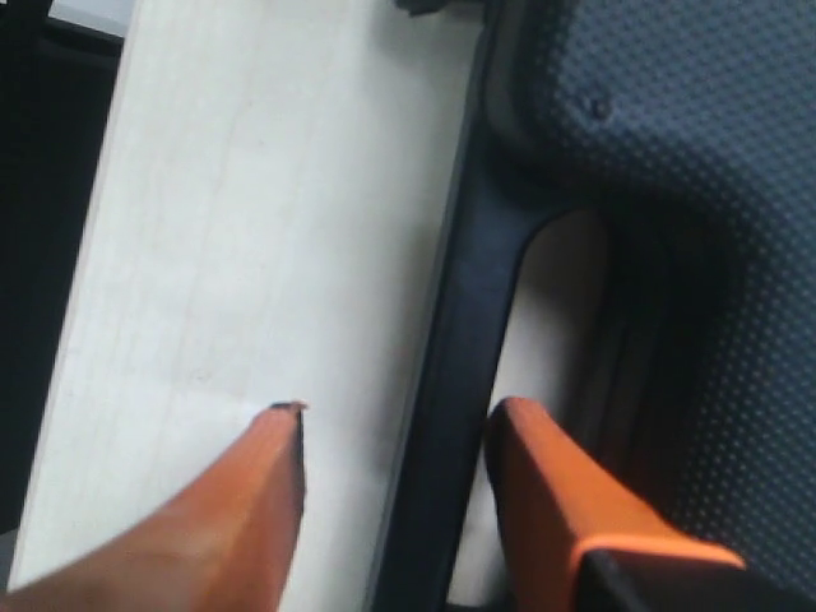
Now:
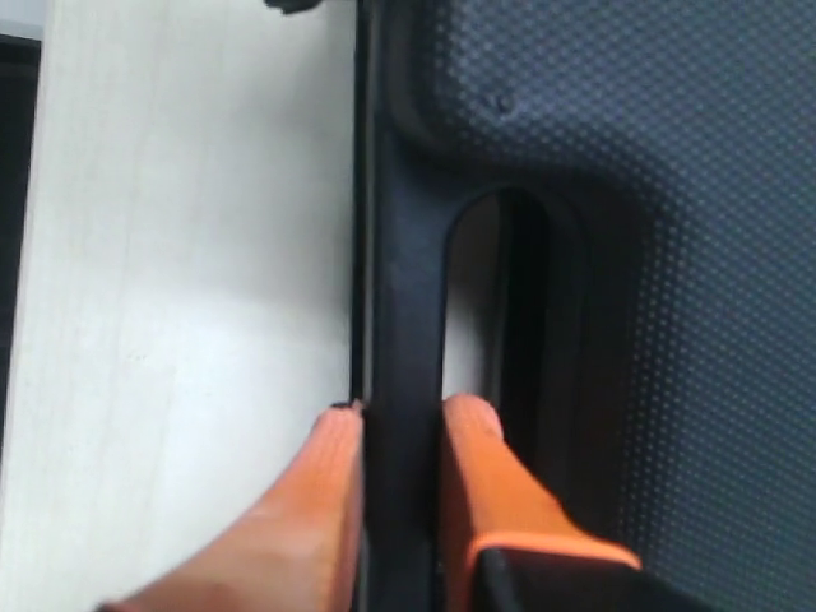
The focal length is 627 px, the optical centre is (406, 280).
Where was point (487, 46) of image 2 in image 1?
moved
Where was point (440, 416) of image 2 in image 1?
on the gripper
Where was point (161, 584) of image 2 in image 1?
on the gripper
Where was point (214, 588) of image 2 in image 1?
on the gripper
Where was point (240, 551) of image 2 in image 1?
on the gripper
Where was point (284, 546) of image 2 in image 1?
on the gripper
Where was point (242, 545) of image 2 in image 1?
on the gripper
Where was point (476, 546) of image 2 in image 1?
on the gripper
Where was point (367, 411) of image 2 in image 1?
on the gripper
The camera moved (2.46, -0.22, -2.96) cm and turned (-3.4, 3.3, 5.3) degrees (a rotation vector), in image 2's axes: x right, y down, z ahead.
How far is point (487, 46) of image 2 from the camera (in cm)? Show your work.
Match in image 1: it moved, so can't triangulate
Depth ≈ 9.2 cm
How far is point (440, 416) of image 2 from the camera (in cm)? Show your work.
Match in image 1: it moves with the camera, so can't triangulate
Depth ≈ 11.1 cm
